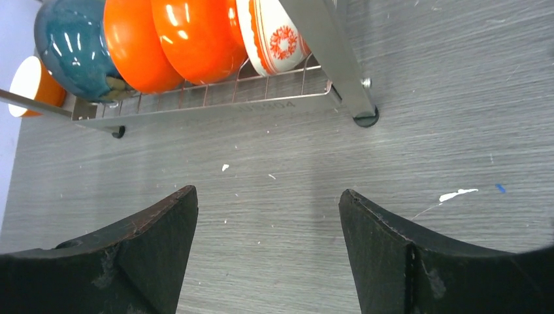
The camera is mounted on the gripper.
| the orange bowl at (196, 23) horizontal side vs hand | Left |
| the dark blue bowl at (70, 39) sideways correction | Left: 19.8 cm |
| the white bowl at (277, 49) distance (gripper tips) | 11.2 cm |
| the dark blue bowl at (70, 39) along-axis offset from the gripper tips | 18.8 cm |
| the orange bowl at (196, 23) depth along approach from the jaw tips | 14.7 cm |
